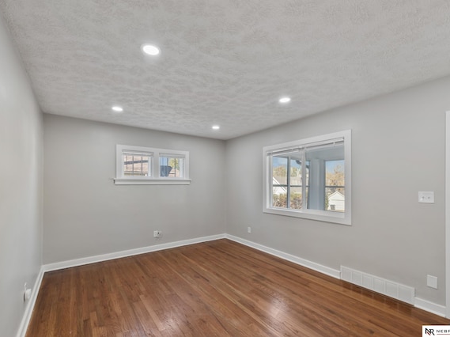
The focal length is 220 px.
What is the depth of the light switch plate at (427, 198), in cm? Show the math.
Opposite edges: (418, 197), (434, 197)
True size ≈ 17.9 cm
Apparent size = 434 − 418 = 16 px
Distance = focal length × true size / apparent size = 220 × 17.9 / 16 = 246.1 cm
